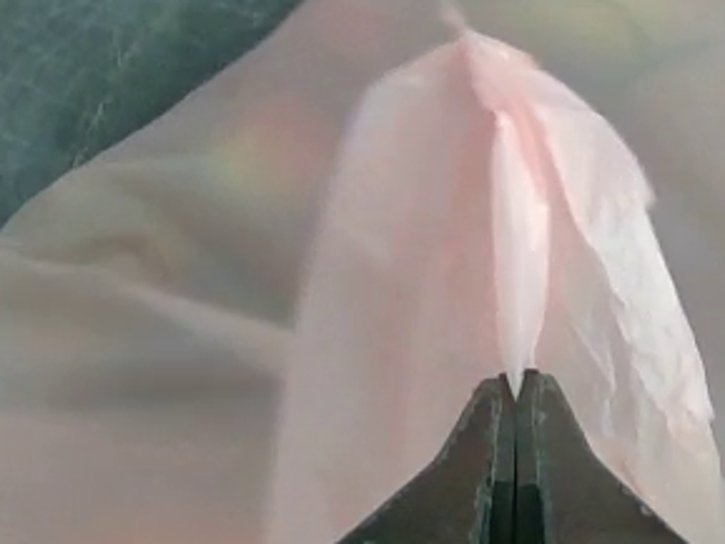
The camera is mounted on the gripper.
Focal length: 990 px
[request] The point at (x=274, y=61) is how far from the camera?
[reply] Maybe 36.7 cm.
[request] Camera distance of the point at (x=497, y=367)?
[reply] Depth: 15.0 cm.
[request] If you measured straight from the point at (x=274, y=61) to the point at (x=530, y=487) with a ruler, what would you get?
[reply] I get 28.9 cm.
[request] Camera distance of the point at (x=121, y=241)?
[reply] Looks like 34.0 cm.
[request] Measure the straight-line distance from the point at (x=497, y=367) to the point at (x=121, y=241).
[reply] Roughly 21.6 cm in a straight line.
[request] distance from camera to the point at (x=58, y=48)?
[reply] Approximately 37.0 cm.
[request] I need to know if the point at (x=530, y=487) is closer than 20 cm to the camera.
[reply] yes
